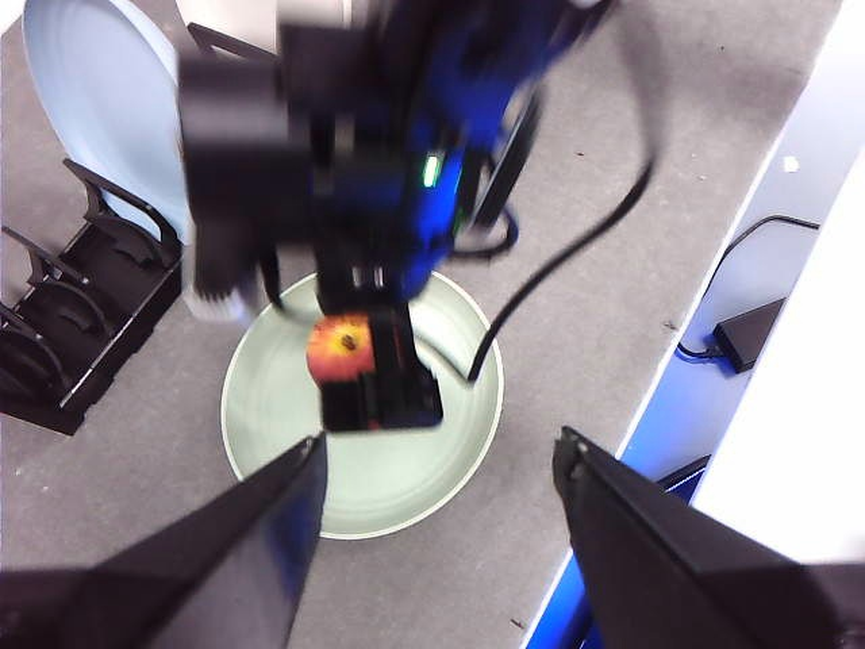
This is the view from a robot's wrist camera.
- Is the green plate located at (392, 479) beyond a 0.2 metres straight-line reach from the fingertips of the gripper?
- Yes
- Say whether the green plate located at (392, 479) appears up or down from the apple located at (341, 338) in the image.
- Down
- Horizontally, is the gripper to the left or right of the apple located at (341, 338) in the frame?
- Right
